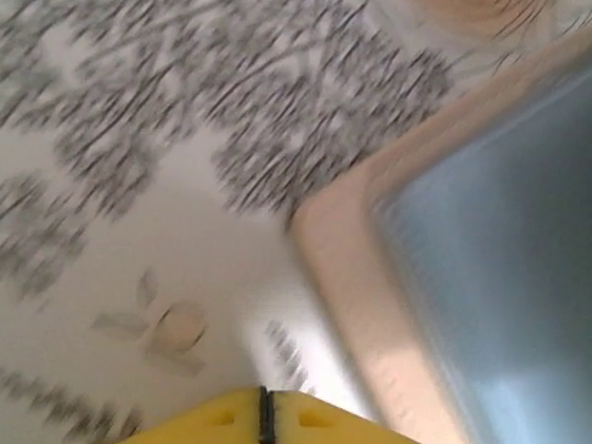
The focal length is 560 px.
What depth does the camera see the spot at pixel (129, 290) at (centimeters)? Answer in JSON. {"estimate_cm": 8.5}
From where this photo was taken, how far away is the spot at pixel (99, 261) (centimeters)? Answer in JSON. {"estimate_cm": 8.3}
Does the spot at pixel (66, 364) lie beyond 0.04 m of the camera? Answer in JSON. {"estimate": true}
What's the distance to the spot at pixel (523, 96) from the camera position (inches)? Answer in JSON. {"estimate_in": 4.5}
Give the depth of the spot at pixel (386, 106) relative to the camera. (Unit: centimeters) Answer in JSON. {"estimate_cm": 10.2}
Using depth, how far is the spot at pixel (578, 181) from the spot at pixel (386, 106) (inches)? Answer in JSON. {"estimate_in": 2.0}
